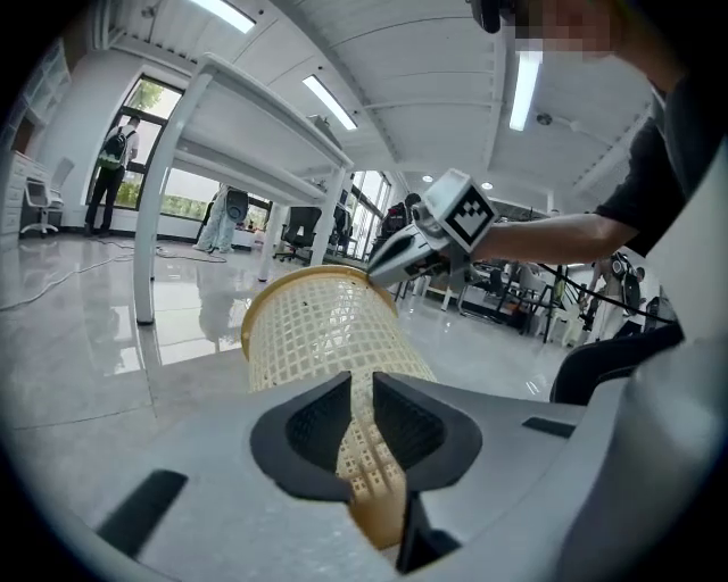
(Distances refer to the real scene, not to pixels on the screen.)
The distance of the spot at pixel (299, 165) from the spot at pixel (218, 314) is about 0.89 m.
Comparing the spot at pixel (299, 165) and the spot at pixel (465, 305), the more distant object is the spot at pixel (465, 305).
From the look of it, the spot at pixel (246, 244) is 3.00 m from the camera.
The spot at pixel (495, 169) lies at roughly 2.54 m from the camera.
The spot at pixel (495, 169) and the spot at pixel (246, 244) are 5.23 m apart.
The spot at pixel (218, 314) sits 0.51 m from the camera.
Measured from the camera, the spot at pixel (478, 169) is 2.70 m away.
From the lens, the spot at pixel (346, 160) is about 0.75 m away.
